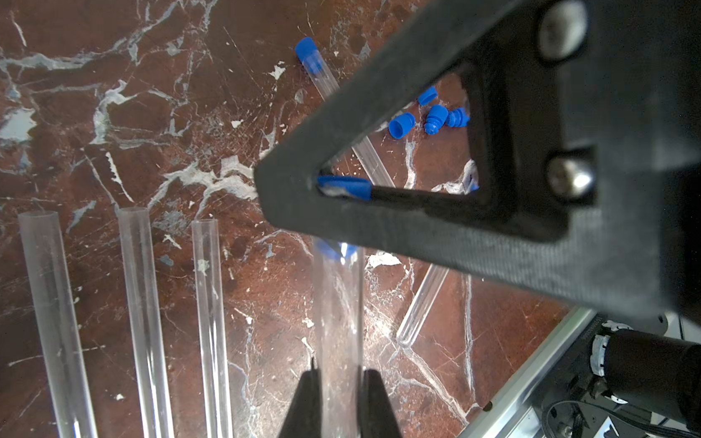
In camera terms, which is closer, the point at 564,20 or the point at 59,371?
the point at 564,20

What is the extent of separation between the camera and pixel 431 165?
25.2 cm

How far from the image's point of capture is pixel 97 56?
0.571 feet

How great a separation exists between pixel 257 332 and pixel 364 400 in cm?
13.3

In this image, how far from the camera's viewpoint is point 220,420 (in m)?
0.174

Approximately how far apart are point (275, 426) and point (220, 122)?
0.651 feet

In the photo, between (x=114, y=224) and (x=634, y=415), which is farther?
(x=634, y=415)

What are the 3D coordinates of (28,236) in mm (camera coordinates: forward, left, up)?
(152, 181, -9)

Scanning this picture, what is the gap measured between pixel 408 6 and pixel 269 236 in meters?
0.230

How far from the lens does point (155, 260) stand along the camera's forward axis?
17.2 centimetres

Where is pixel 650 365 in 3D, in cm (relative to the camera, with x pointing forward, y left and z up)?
(24.3, -25.5, -11.7)

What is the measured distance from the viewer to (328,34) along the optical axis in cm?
23.2

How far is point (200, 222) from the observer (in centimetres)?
18.3

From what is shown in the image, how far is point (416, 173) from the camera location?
0.806 ft

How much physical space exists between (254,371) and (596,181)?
201 millimetres

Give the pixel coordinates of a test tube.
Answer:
(338,308)

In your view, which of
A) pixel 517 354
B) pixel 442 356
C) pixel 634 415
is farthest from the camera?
pixel 634 415

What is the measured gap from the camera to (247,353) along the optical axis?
18.4 cm
